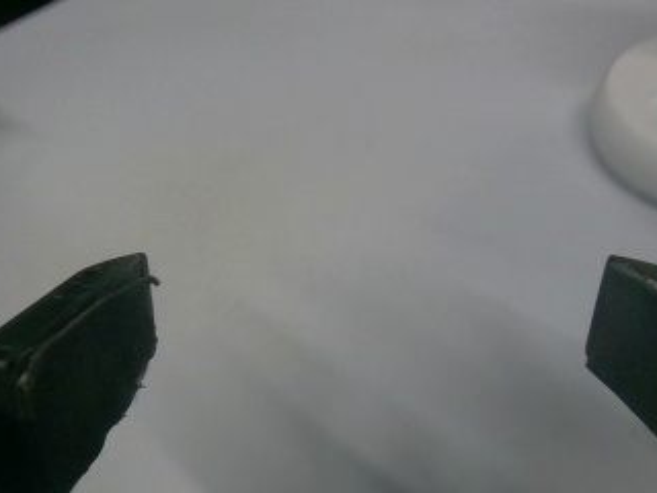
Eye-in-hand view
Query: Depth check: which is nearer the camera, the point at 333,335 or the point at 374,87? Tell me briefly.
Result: The point at 333,335 is the nearer one.
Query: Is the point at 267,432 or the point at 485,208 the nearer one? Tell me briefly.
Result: Closer: the point at 267,432
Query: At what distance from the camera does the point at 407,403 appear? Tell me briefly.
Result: It's roughly 0.155 metres from the lens.
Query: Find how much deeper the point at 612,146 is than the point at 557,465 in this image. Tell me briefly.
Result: About 0.061 metres.
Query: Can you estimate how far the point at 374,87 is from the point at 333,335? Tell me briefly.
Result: Straight line: 0.176 metres.
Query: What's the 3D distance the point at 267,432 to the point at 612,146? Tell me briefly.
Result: It comes to 0.188 metres.
